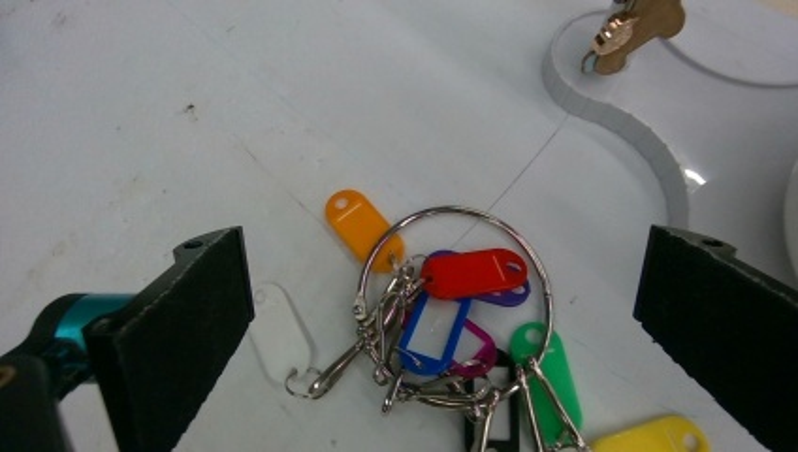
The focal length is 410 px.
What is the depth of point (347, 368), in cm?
18.0
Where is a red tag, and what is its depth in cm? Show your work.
Pixel: (463, 275)
Edges: (424, 279), (525, 268)
Span in pixels = √((525 - 424)² + (279 - 268)²) = 102 px
Actual span ≈ 4.5 cm
Distance from the camera = focal length × actual span / span in pixels = 410 × 4.5 / 102 = 18.1 cm
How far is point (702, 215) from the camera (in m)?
0.171
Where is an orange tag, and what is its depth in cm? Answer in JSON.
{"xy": [356, 221], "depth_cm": 19.9}
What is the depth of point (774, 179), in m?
0.171
